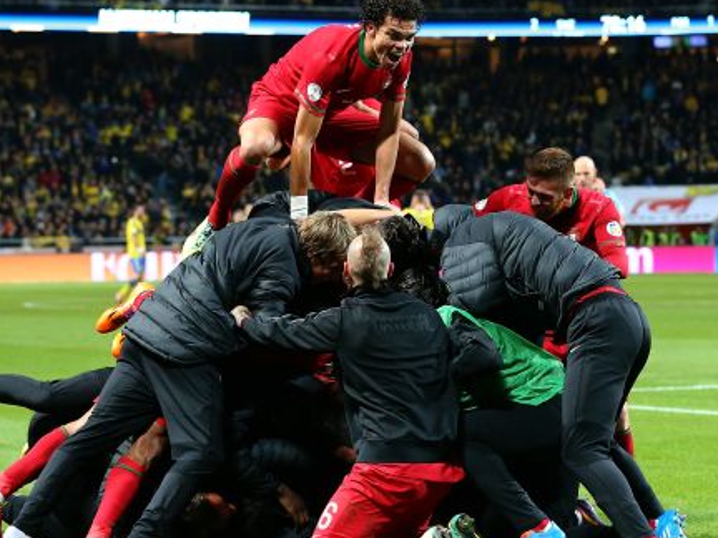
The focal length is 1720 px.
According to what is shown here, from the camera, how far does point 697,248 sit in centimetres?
5870

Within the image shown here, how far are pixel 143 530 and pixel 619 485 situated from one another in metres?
2.39

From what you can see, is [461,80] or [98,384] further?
[461,80]

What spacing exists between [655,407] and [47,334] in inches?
518

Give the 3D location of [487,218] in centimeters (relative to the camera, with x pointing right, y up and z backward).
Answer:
(68, 27, -904)

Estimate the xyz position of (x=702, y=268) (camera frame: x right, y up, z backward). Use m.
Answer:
(11.70, 0.03, -58.55)

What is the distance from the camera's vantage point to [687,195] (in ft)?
201

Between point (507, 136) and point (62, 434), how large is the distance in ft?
182

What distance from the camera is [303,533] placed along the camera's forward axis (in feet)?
30.9

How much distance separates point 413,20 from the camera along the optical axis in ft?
35.8

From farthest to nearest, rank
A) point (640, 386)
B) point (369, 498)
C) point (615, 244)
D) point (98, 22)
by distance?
point (98, 22) → point (640, 386) → point (615, 244) → point (369, 498)

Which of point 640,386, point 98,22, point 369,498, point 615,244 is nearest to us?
point 369,498

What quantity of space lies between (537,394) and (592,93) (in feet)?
193

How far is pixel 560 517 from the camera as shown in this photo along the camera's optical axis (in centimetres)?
932

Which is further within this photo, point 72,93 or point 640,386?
point 72,93

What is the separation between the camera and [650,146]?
212 feet

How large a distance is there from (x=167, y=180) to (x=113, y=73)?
5.66m

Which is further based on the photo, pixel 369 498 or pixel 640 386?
pixel 640 386

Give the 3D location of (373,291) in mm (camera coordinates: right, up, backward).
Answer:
(71, -112, -8580)

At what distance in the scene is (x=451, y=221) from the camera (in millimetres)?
9373

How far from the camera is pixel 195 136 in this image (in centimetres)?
6125

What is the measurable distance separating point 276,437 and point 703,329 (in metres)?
20.1

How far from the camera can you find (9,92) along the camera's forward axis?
60567 mm
